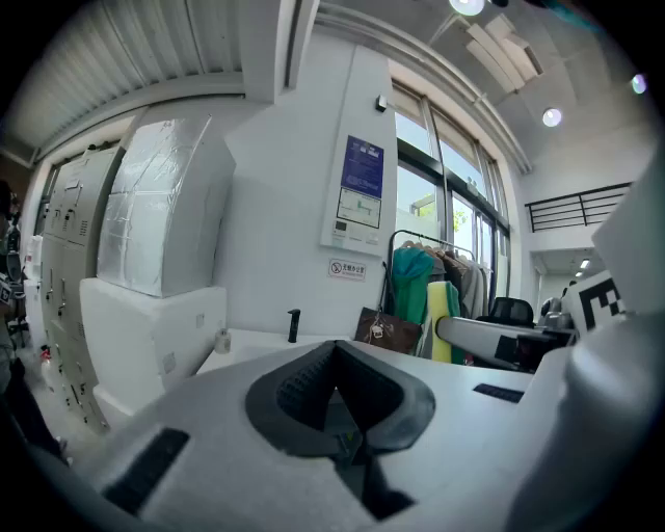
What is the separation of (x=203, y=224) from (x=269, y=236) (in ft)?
1.191

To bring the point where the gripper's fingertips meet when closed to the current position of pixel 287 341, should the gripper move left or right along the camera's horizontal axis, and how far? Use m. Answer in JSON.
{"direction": "left", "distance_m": 0.256}

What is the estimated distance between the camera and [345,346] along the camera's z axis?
9.7cm

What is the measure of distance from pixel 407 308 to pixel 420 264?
11.84 inches

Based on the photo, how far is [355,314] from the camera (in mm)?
1005

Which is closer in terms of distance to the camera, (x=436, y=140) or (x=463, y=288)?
(x=463, y=288)

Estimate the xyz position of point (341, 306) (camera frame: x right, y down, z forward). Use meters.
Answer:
(0.050, 0.258, 0.978)

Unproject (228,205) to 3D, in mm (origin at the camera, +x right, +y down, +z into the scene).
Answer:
(-613, -352, 783)

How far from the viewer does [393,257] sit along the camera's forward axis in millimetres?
1044

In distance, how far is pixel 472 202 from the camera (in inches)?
75.59

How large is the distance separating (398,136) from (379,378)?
8.169 feet

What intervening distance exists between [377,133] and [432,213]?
1223 mm

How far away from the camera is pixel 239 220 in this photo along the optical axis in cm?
80.6

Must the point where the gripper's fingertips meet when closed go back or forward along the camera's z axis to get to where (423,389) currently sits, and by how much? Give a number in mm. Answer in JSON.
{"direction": "back", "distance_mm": 61}

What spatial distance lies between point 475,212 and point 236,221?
3.171 metres

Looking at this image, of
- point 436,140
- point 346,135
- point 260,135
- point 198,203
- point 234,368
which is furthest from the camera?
point 436,140

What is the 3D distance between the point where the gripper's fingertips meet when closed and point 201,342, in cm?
71.1

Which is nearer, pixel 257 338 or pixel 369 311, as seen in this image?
pixel 257 338

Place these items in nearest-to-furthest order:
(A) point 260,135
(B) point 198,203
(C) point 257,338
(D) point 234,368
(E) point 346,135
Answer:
(D) point 234,368 < (B) point 198,203 < (C) point 257,338 < (A) point 260,135 < (E) point 346,135

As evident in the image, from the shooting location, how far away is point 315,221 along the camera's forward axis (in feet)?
3.089

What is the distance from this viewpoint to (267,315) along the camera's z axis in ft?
2.758

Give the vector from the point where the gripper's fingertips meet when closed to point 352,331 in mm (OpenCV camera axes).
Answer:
(121, 390, 885)

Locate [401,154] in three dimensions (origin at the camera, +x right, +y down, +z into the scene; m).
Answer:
(0.768, -1.257, 1.474)

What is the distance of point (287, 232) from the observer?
35.02 inches

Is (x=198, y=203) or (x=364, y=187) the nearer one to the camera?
(x=198, y=203)

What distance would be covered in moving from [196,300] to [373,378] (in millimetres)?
695

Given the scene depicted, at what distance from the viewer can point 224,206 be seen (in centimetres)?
77.8
